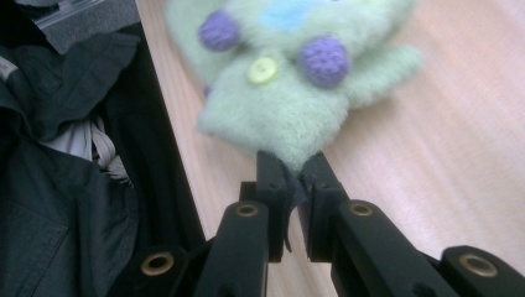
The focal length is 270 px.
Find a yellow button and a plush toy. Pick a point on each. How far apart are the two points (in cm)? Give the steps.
Yellow button: at (263, 68), depth ≈ 9.0 cm
Plush toy: at (294, 62), depth ≈ 9.1 cm
Difference across the image ≈ 1.1 cm
Depth difference = 9.1 − 9.0 = 0.1 cm
Distance = √(difference across the image² + depth difference²) = √(1.1² + 0.1²) = 1.1 cm
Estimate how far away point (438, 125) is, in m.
0.130
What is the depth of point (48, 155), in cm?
22.9
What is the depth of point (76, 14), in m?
1.121
